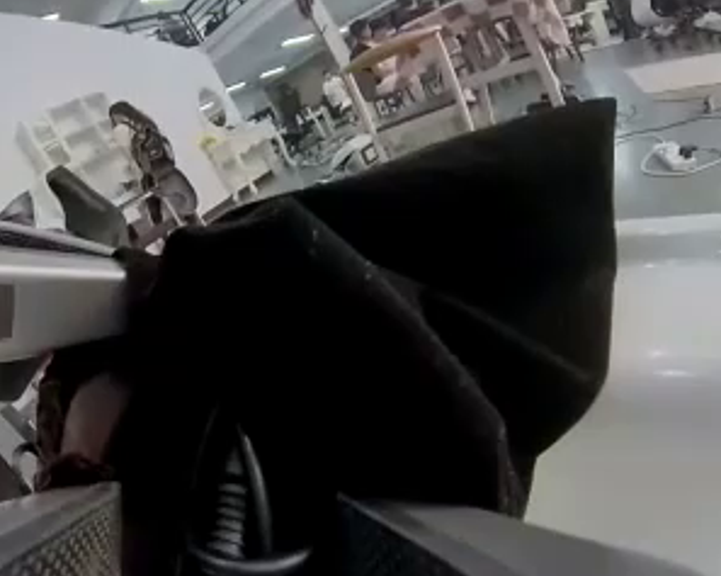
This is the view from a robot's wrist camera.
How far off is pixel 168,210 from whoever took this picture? Approximately 96.1 in.
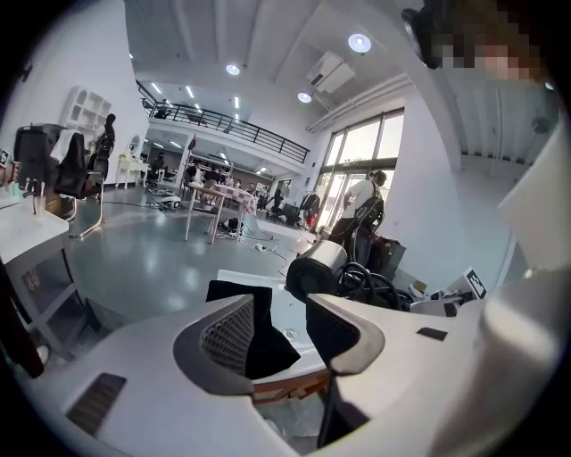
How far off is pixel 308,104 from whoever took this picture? Approximately 184.0 in.
